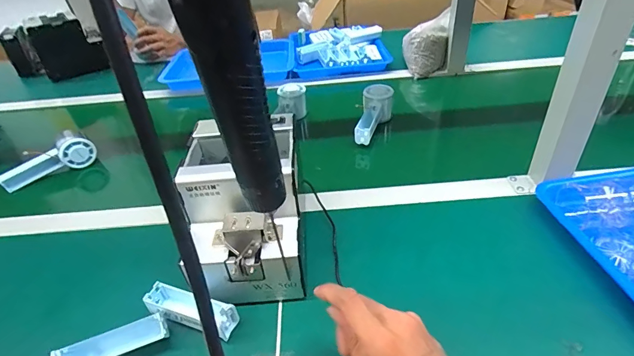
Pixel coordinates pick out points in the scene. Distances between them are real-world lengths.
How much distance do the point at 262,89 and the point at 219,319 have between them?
262 millimetres

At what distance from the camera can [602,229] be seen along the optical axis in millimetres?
452

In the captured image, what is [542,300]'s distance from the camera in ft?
1.343

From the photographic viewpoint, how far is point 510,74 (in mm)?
889

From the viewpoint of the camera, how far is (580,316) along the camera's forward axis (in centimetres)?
38.7

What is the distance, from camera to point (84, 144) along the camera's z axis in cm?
66.5

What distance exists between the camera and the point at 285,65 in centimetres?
99.9

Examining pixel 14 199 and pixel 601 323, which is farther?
pixel 14 199

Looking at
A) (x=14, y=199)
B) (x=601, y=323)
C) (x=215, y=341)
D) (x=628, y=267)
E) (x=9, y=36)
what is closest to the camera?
(x=215, y=341)

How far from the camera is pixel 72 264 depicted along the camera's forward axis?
1.850 feet

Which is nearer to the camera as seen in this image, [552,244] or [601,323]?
[601,323]

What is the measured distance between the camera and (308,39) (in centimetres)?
111.8

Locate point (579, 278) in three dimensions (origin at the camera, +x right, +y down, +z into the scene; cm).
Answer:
(28.9, 11.1, 41.6)

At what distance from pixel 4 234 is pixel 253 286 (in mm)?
431

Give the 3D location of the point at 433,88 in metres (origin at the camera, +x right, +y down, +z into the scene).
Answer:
(0.283, -0.216, 0.916)

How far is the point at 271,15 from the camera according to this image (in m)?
2.152

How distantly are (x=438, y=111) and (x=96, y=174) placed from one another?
77.8cm

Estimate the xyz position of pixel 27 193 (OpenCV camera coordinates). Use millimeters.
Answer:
(-516, 28, 675)

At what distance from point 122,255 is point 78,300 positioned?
9.2 centimetres

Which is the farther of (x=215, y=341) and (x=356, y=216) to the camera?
(x=356, y=216)

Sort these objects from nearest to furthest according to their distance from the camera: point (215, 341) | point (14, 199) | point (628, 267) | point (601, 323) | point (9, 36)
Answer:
point (215, 341), point (601, 323), point (628, 267), point (14, 199), point (9, 36)

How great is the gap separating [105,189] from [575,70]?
2.602 ft

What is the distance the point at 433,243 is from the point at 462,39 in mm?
555
